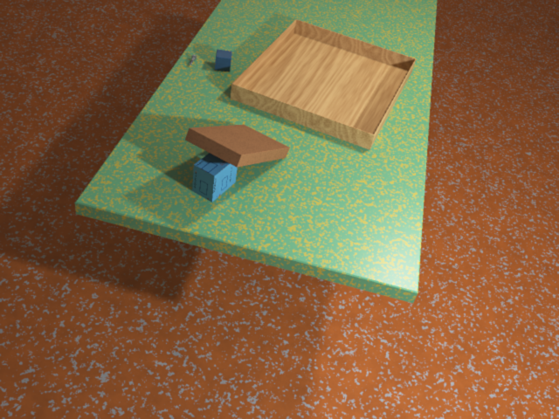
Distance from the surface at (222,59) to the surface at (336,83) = 27 centimeters
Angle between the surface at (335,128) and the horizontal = 90 deg
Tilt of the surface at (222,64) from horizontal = 90 deg
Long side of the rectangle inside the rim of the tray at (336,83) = 36 centimeters
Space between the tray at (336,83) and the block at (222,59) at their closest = 5 centimeters
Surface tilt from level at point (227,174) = 90 deg
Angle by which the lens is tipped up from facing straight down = 47 deg
